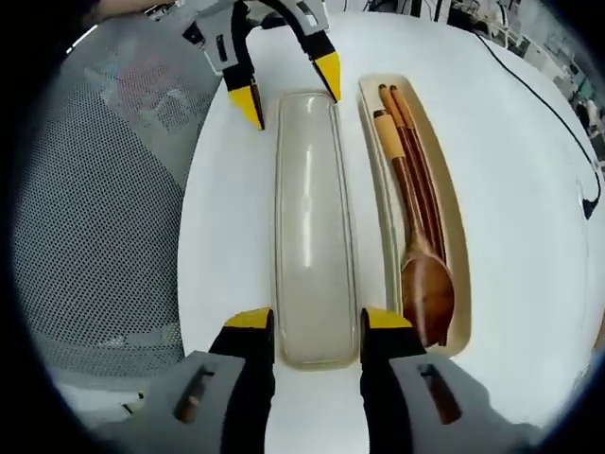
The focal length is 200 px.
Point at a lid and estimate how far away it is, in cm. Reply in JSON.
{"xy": [316, 306], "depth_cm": 11.9}
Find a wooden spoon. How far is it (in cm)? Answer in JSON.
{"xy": [427, 286], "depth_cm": 10.4}
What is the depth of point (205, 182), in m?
0.174
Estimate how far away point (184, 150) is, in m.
0.202
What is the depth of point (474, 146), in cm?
13.7
